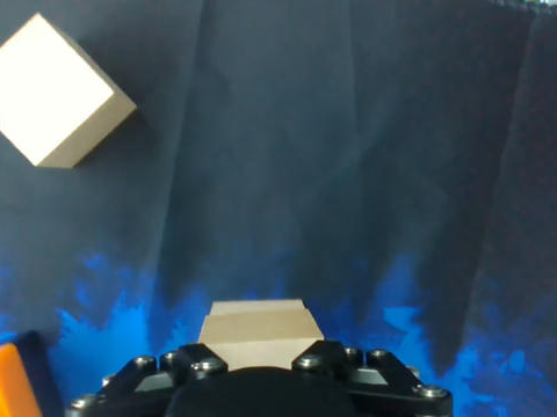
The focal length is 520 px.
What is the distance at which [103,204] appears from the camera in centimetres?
34.7

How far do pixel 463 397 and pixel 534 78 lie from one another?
0.223m

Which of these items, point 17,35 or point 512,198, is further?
point 512,198

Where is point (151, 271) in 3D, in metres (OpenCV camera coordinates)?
(-0.085, 0.042, 0.351)

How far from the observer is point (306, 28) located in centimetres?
34.7

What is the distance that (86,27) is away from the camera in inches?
13.34

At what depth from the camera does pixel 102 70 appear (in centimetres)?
34.1

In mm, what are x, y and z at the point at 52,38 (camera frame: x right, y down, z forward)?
(-123, -93, 284)

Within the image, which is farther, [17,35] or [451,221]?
[451,221]

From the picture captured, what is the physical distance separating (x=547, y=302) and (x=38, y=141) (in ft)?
1.120

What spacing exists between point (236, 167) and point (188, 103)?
0.052 metres

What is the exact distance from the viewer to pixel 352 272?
1.176ft

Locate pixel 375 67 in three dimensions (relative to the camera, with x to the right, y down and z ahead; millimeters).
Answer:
(65, -94, 351)

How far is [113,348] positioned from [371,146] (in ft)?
0.725

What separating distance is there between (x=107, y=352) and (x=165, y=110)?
16.7cm

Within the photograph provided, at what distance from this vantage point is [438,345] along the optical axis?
36.4 centimetres

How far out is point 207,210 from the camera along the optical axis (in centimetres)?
35.1

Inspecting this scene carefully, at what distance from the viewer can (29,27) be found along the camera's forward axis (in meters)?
0.283

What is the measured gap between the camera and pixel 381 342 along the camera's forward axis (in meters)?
0.362

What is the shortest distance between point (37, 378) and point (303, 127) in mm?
242

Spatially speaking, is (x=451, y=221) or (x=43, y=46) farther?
(x=451, y=221)
